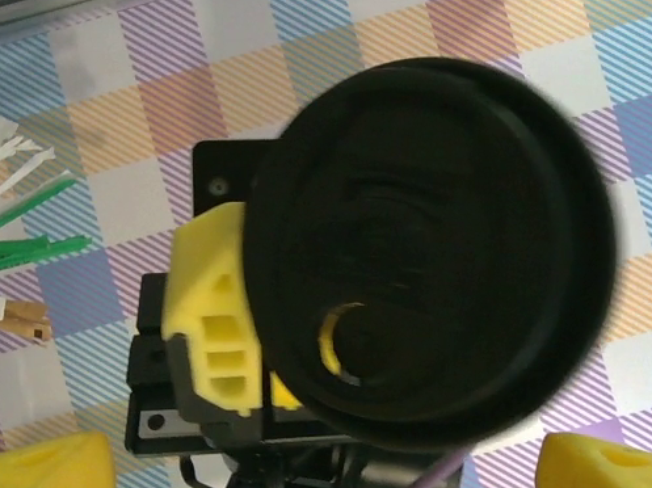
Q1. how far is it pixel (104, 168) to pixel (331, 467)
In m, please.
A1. 0.481

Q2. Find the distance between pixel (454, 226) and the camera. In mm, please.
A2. 104

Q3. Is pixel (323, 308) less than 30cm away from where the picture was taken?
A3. yes

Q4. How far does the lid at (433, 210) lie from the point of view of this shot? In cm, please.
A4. 10.5

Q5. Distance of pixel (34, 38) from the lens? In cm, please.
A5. 61.0

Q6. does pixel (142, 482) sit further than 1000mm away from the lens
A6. no

